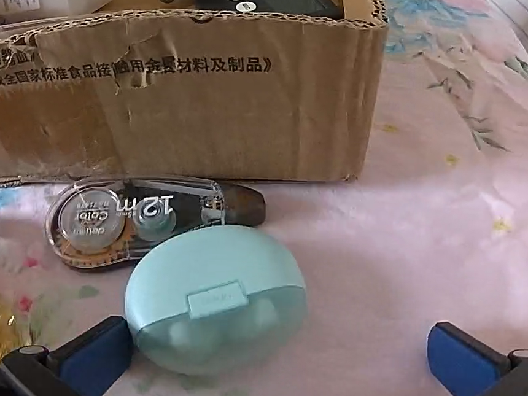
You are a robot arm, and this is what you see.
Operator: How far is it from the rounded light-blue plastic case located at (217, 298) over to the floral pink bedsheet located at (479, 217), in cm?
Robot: Roughly 11.3 cm in a straight line.
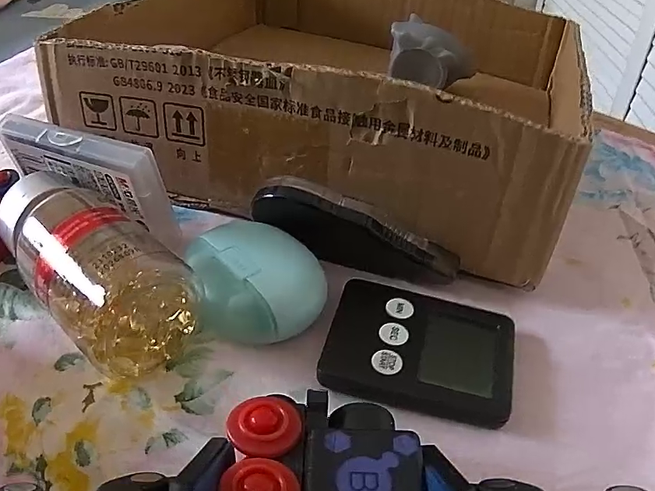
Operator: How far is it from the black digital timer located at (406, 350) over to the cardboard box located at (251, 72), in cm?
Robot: Roughly 12.2 cm in a straight line.
